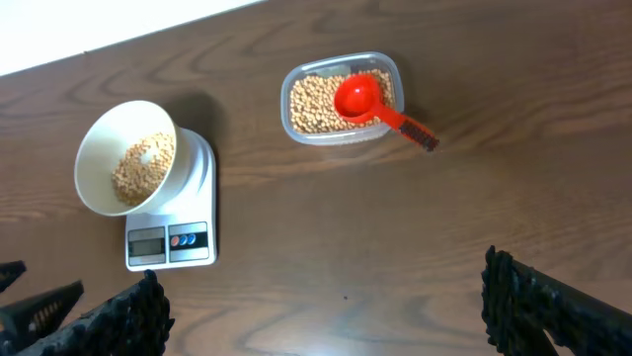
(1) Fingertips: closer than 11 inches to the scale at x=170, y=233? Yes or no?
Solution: No
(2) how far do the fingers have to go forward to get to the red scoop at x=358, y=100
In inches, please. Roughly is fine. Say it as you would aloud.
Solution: Fourteen inches
